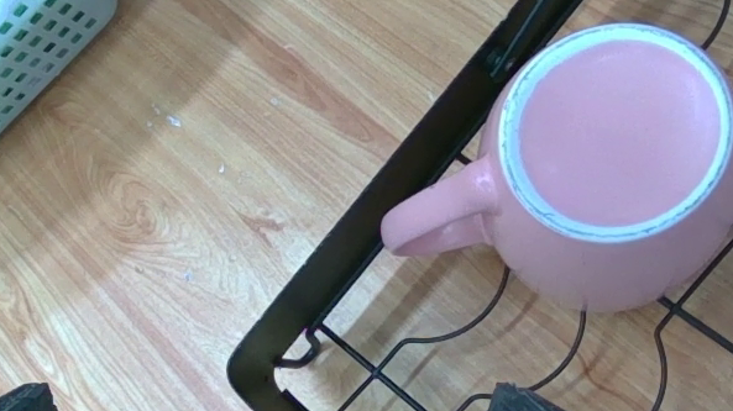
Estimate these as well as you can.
The range from the camera to the pink mug is eight inches.
The width across the pink mug works out to three inches.
